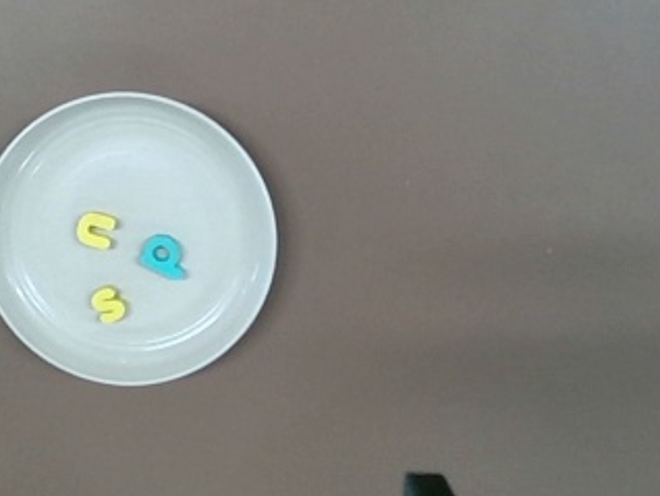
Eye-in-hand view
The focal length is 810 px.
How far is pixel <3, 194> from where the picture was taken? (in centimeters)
51 cm
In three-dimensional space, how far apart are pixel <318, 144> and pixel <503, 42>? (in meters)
0.14 m
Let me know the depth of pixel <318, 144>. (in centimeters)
54 cm
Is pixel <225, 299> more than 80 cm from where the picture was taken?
no
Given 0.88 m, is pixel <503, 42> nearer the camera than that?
yes
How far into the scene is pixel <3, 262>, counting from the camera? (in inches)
21 in
